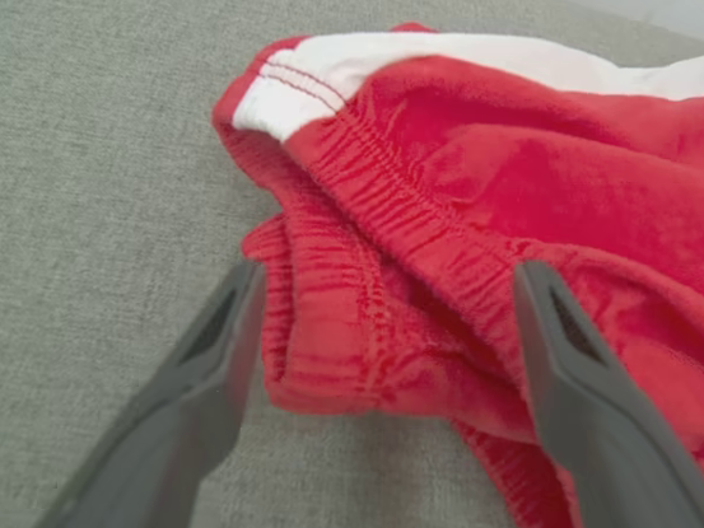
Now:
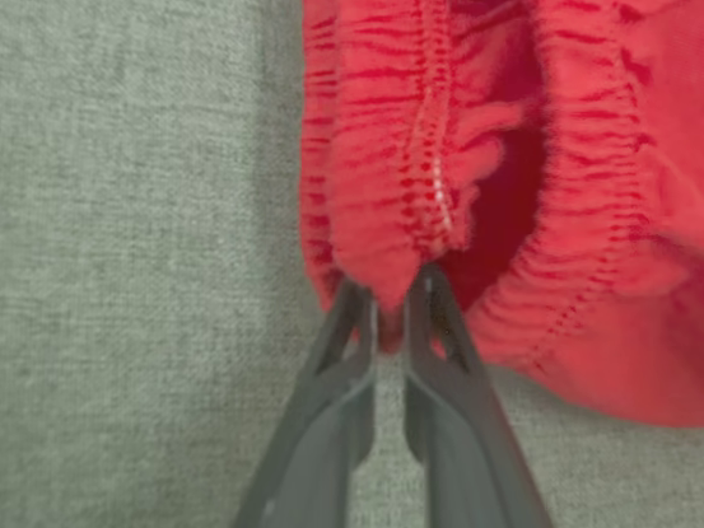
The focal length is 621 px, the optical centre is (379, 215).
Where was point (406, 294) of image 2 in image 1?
moved
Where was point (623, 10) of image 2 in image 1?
moved
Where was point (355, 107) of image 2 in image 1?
moved
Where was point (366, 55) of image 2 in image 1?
moved
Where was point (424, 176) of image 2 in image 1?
moved
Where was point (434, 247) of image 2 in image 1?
moved
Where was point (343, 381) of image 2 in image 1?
moved
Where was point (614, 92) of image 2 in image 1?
moved
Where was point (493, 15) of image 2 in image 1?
moved
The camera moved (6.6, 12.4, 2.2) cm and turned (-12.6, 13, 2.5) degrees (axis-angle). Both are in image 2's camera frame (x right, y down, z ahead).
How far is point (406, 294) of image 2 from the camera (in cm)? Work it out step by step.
Match in image 1: it moved, so can't triangulate
Estimated depth ~ 8.8 cm
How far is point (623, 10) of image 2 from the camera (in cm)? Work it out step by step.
Match in image 1: it moved, so can't triangulate
Estimated depth ~ 9.4 cm
